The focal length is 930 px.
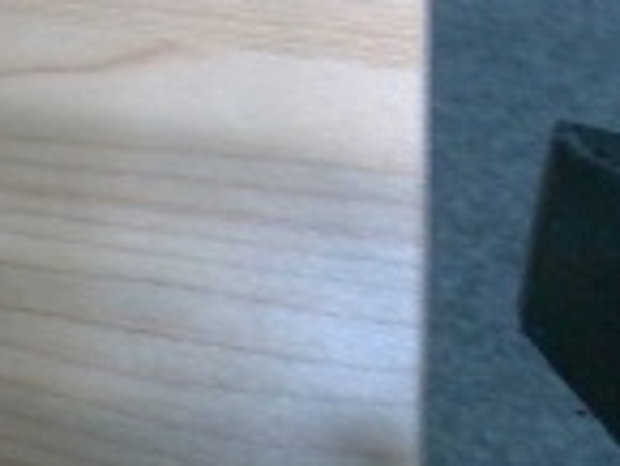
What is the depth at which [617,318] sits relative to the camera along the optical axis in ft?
0.31

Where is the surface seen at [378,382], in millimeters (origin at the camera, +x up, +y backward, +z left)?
(-20, -133, -8)

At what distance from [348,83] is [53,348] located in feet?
0.21

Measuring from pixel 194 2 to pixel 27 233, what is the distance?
0.05 meters

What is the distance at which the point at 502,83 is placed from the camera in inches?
37.05

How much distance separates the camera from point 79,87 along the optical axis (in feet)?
0.48

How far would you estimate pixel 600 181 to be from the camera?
9.5 centimetres

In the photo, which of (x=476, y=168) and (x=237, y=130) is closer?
(x=237, y=130)

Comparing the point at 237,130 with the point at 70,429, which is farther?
the point at 237,130

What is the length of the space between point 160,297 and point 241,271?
1.2 centimetres

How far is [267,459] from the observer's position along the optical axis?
0.413ft

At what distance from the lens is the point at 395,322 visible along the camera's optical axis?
138 mm

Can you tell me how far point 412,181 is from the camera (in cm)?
14.9

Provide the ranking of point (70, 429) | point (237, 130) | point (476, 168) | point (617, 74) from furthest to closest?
point (617, 74), point (476, 168), point (237, 130), point (70, 429)

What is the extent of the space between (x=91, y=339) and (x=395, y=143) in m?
0.06

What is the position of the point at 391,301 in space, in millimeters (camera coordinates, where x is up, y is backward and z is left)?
(-9, -139, -11)

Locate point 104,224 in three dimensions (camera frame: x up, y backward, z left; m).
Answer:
(0.001, -0.136, 0.030)

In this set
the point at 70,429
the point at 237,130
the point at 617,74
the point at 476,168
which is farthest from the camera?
the point at 617,74

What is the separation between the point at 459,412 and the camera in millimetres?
787

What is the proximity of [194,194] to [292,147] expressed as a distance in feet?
0.06

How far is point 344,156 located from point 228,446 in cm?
4.9

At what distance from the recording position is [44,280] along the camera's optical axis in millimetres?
130

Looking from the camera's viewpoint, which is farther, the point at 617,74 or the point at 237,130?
the point at 617,74
